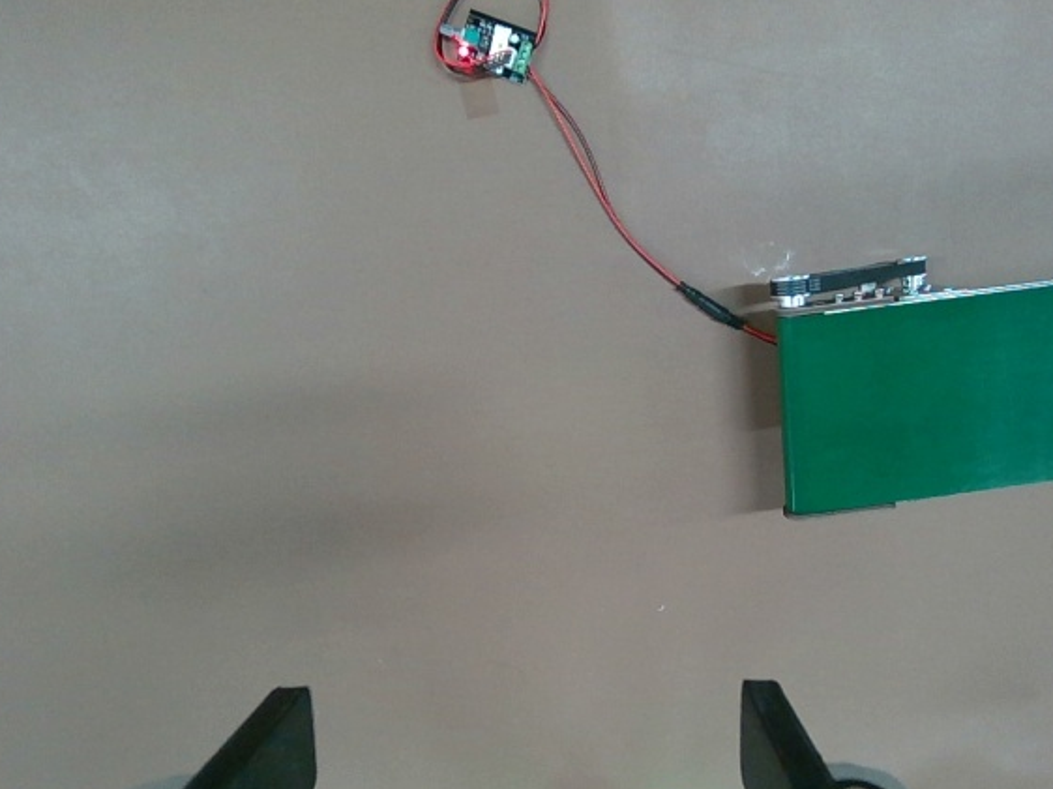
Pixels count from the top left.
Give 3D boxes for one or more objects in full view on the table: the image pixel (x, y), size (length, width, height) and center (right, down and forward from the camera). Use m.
small circuit board: [887, 280], [0.124, 0.027, 0.066], [0.232, -0.082, 0.525] m

